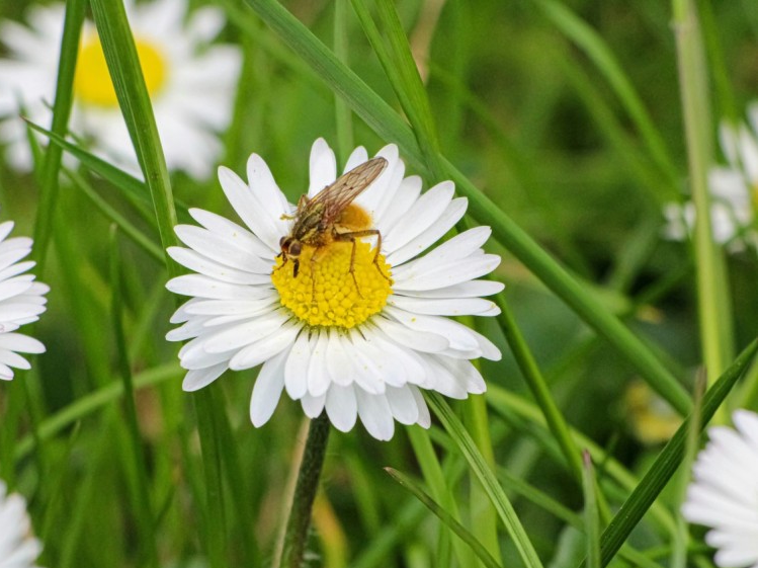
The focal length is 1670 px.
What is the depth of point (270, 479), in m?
0.145
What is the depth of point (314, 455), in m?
0.102
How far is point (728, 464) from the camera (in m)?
0.096
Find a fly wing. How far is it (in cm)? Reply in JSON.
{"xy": [346, 189], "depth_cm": 10.6}
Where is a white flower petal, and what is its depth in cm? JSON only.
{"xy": [267, 390], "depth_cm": 9.8}
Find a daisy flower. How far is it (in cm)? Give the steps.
Pixel: (331, 300)
Endpoints: (170, 281), (498, 309)
Apparent size = sqrt((498 - 170)**2 + (309 - 281)**2) = 329 px
True size ~ 2.0 cm
Distance = focal length * true size / apparent size = 1670 * 2.0 / 329 = 10.2 cm
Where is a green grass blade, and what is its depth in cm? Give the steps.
Pixel: (538, 387)
Endpoints: (496, 296), (581, 476)
Apparent size = sqrt((581 - 496)**2 + (476 - 296)**2) = 199 px
True size ~ 1.3 cm
Distance = focal length * true size / apparent size = 1670 * 1.3 / 199 = 10.9 cm
